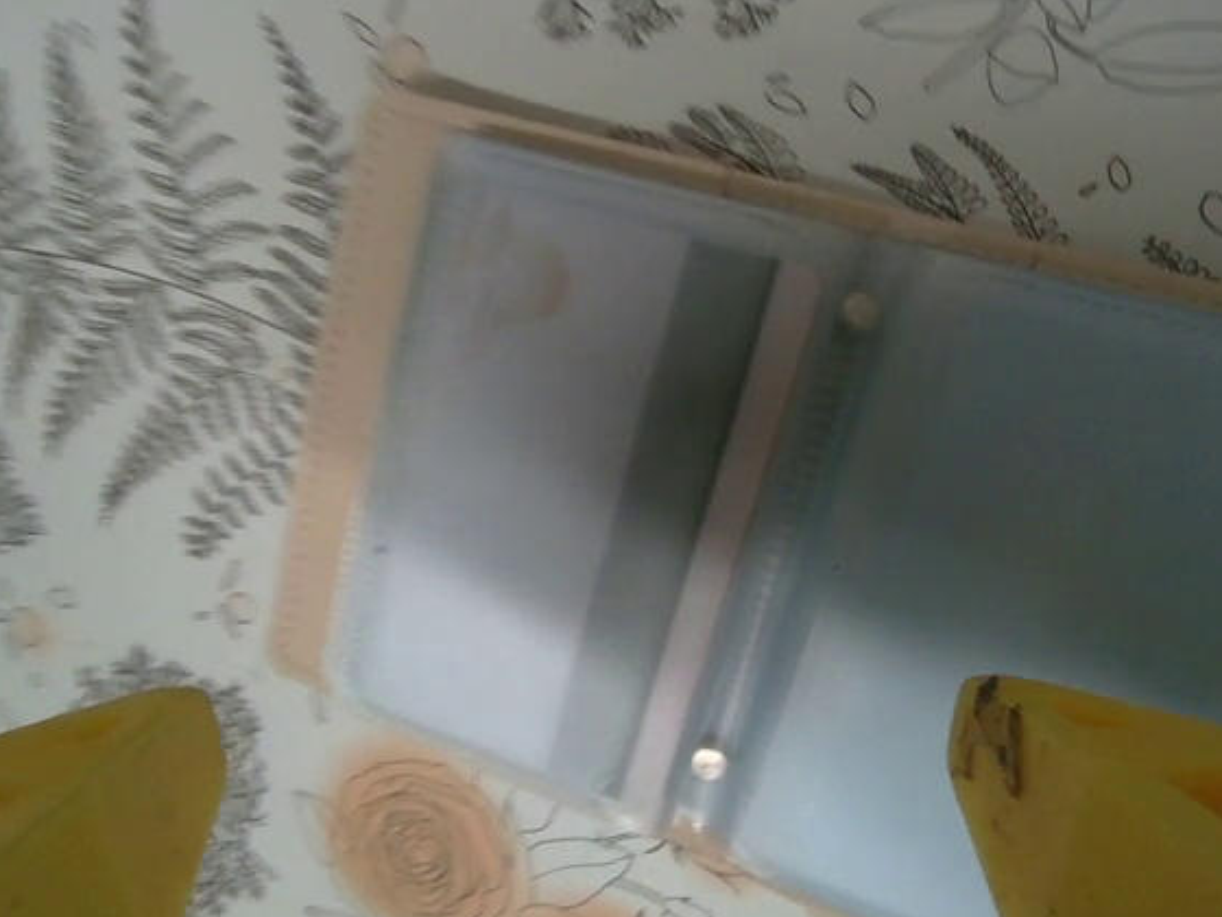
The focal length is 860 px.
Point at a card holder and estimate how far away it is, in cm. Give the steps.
Pixel: (736, 477)
Edges: (752, 864), (900, 240)
Size in pixels = sqrt((900 - 752)^2 + (864 - 240)^2) = 641 px
Physical size ≈ 9.3 cm
Distance from the camera = focal length * physical size / size in pixels = 860 * 9.3 / 641 = 12.5 cm
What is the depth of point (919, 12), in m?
0.115
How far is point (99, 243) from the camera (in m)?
0.162
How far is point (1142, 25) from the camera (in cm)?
10.8
